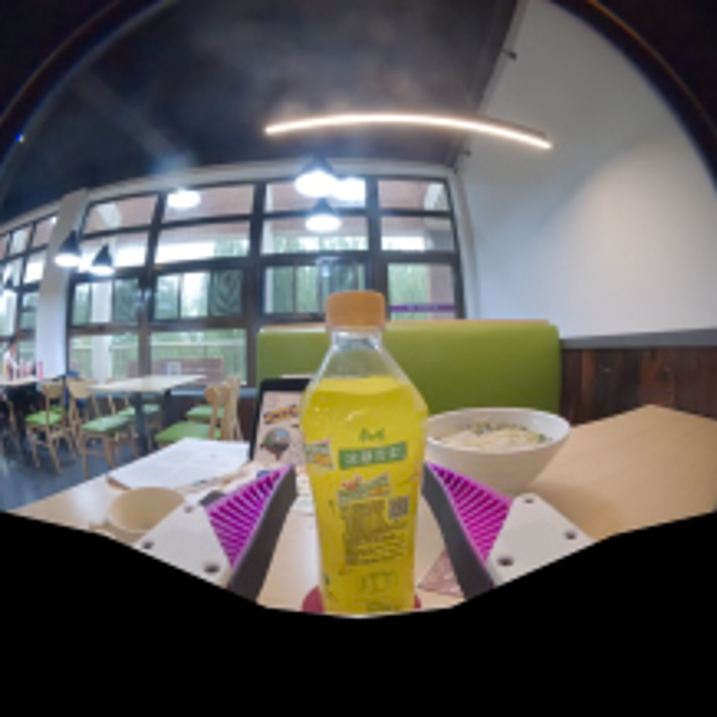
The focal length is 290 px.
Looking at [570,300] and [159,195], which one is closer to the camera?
[570,300]

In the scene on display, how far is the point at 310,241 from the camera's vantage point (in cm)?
274.8

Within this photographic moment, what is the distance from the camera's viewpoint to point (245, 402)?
8.134 ft

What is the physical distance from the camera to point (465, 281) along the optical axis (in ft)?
9.279

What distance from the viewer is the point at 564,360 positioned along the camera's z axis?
3.544 ft

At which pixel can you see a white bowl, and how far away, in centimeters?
[501,439], 33.2 centimeters

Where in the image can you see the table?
(649,468)

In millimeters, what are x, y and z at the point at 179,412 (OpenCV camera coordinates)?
(-1783, 541, 2420)

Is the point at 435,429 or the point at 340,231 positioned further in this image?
the point at 340,231

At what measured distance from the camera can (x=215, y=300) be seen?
8.653ft

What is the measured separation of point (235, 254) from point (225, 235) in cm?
27.5

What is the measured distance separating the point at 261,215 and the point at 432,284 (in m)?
1.953

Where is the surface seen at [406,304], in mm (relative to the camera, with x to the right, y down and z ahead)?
(482, -550, 2852)

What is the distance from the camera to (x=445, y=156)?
8.079 feet

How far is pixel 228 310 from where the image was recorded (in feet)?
8.736

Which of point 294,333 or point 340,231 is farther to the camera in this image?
point 340,231

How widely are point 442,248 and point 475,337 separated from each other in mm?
2155

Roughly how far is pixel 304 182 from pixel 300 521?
1.917 meters

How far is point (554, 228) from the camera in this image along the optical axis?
4.141 feet
